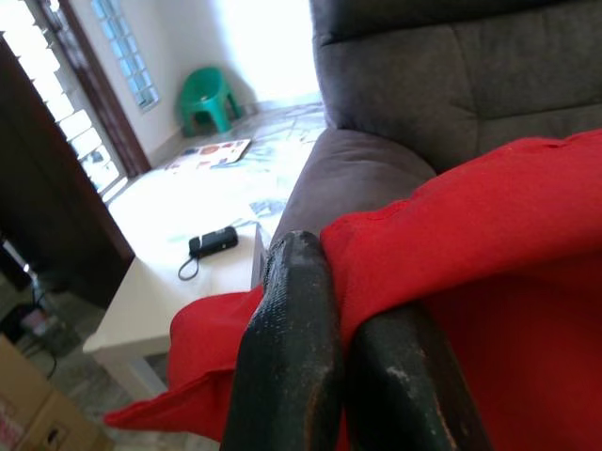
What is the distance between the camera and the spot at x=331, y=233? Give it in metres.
0.082 metres from the camera.
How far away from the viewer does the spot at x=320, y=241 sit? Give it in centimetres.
Depth: 8.4 centimetres.
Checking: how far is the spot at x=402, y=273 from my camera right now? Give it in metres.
The depth is 0.061 metres.
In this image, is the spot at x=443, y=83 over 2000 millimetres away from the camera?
Nope.
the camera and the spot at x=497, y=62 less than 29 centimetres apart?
Nope.
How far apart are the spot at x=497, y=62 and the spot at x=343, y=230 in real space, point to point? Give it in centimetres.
About 79.9 centimetres.
